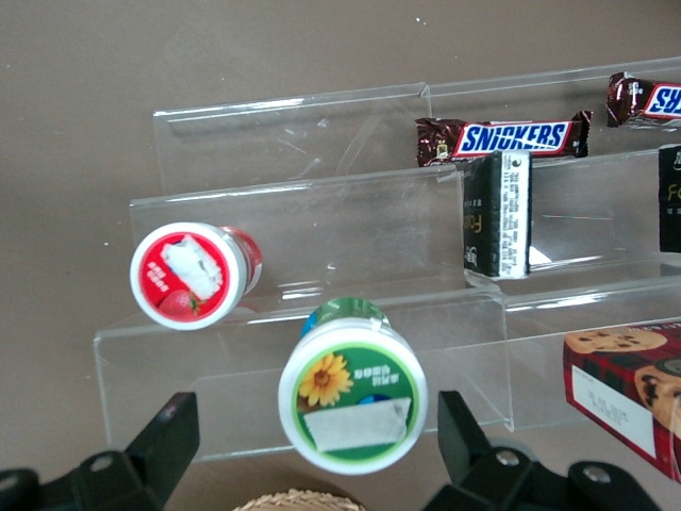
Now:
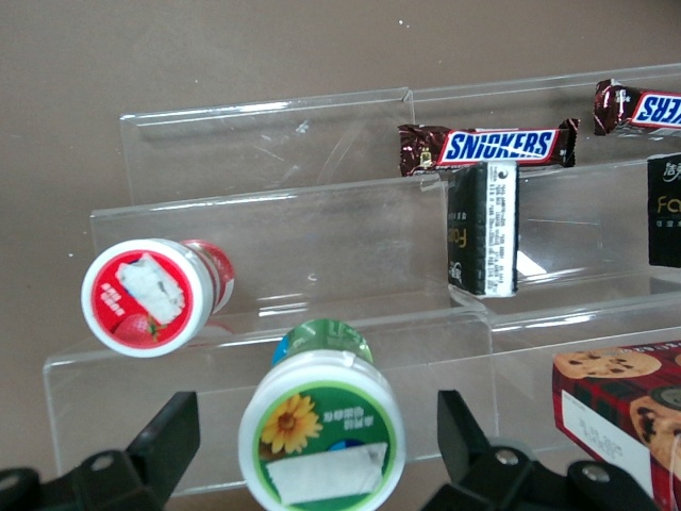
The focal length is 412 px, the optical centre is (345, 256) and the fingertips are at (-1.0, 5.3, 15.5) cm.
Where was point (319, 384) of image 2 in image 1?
[350, 345]
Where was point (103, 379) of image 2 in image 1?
[148, 351]
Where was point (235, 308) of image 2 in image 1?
[262, 291]
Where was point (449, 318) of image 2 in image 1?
[465, 298]
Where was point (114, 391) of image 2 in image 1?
[157, 362]
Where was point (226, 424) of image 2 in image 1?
[257, 394]
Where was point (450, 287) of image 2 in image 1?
[466, 272]
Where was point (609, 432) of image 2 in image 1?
[615, 401]
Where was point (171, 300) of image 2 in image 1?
[210, 278]
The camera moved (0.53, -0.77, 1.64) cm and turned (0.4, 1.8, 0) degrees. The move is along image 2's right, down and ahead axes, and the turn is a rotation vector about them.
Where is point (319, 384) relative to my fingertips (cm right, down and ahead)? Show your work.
Same point in image 1: (350, 345)
Lens distortion: small
With the camera's turn undone = (350, 345) rotated by (-0.4, -1.8, 0) degrees = (337, 348)
Parallax in y = 348 − 384 = -36 px
Pixels from centre = 348 − 256 = 92 px
Depth = (focal length × move down − pixels from centre × move ahead) ÷ parallax = (412 × (-0.77) − 92 × 1.64) ÷ (-36) = (-317.24 − 150.88) ÷ (-36) = -468.12 ÷ (-36) = 13.0 cm
Right of the camera = (x − centre x) × depth ÷ focal length = (319 − 345) × 13.0 ÷ 412 = -0.8 cm
Down from the camera = (y − centre y) × depth ÷ focal length = (384 − 256) × 13.0 ÷ 412 = 4.0 cm
From the fingertips = (right, down, depth) − fingertips = (-0.8, 4.0, 13.0) − (-1.0, 5.3, 15.5) = (0.2, -1.3, -2.5) cm
Between the fingers? maybe
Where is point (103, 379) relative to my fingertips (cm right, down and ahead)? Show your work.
Same point in image 1: (148, 351)
Lens distortion: small
With the camera's turn undone = (148, 351) rotated by (-0.4, -1.8, 0) degrees = (132, 356)
Parallax in x = 132 − 103 = 29 px
Pixels from centre = 132 − 345 = -213 px
Depth = (focal length × move right − pixels from centre × move ahead) ÷ parallax = (412 × 0.53 − (-213) × 1.64) ÷ 29 = (218.36 − (-349.32)) ÷ 29 = 567.68 ÷ 29 = 19.6 cm
Right of the camera ≈ -11.7 cm
Down from the camera ≈ 6.0 cm
From the fingertips = (right, down, depth) − fingertips = (-11.7, 6.0, 19.6) − (-1.0, 5.3, 15.5) = (-10.7, 0.7, 4.1) cm
Between the fingers? no
